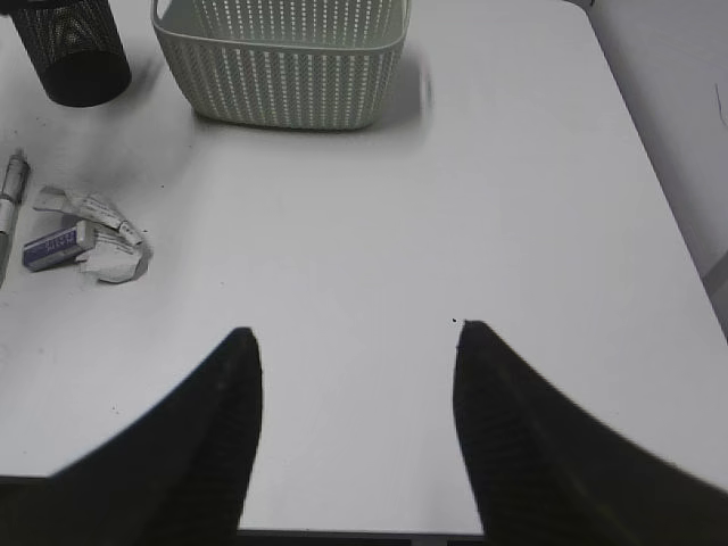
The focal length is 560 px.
camera proximity the surface at 482,134 vs the surface at 693,324 = The surface at 693,324
the surface at 634,307 farther than the surface at 251,406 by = 28.6 centimeters
the surface at 634,307 ↔ the basket at pixel 286,80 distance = 30.9 centimeters
lens-to-basket at pixel 286,80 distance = 44.1 centimeters
the surface at 167,275 z-depth = 39.2 centimeters
the surface at 329,289 observed depth = 39.1 centimeters
